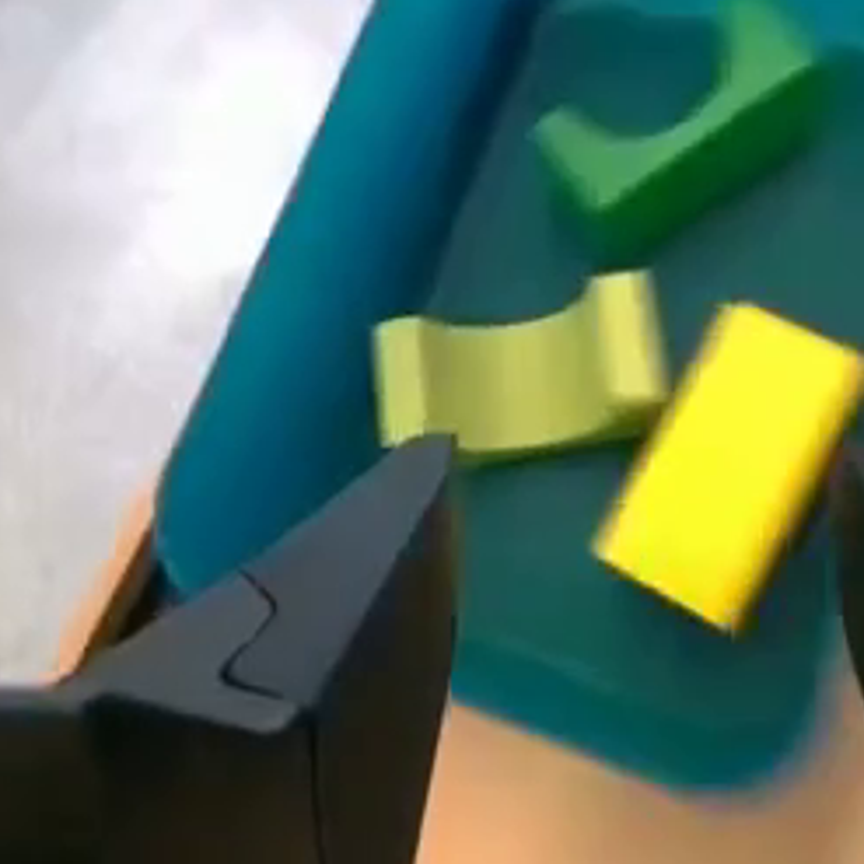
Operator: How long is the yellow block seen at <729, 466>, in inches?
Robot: about 2.3 inches
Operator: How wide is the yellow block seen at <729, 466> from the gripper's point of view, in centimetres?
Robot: about 3.3 centimetres
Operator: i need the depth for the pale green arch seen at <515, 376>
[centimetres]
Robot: about 25.2 centimetres
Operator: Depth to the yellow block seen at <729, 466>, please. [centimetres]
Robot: about 21.9 centimetres
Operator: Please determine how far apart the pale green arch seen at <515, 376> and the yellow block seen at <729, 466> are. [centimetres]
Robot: about 5.5 centimetres
